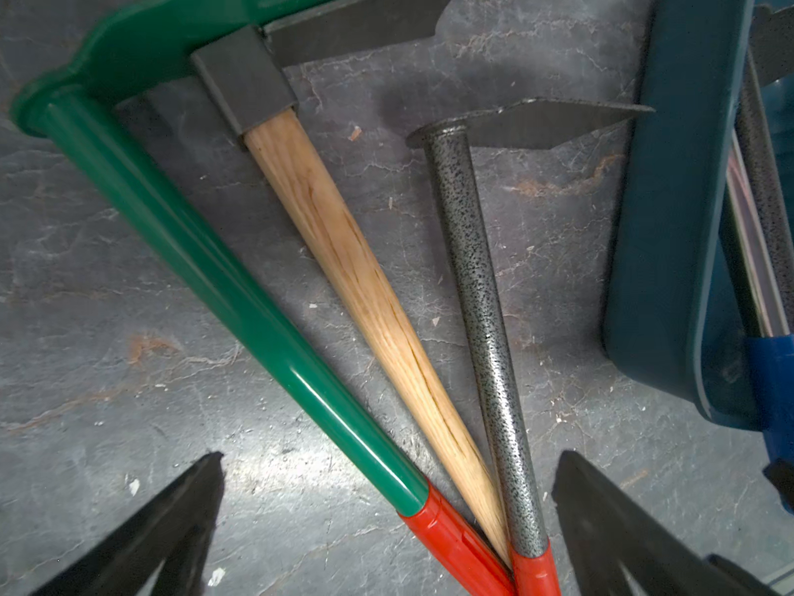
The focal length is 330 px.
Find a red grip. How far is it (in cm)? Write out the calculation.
Position in the image: (448, 537)
Edge pixels: (443, 565), (477, 535)
Size in the image = √((477 − 443)² + (565 − 535)²) = 45 px
True size ≈ 2.5 cm
Depth = focal length × true size ÷ size in the image = 330 × 2.5 ÷ 45 = 18.3 cm
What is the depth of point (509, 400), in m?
0.18
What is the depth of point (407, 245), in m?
0.20
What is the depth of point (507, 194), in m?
0.23
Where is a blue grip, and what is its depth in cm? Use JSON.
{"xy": [769, 363], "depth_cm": 22.6}
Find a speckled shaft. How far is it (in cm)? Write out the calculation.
Position in the image: (445, 143)
Edge pixels: (469, 347), (507, 339)
Size in the image = √((507 − 469)² + (347 − 339)²) = 39 px
True size ≈ 2.0 cm
Depth = focal length × true size ÷ size in the image = 330 × 2.0 ÷ 39 = 16.9 cm
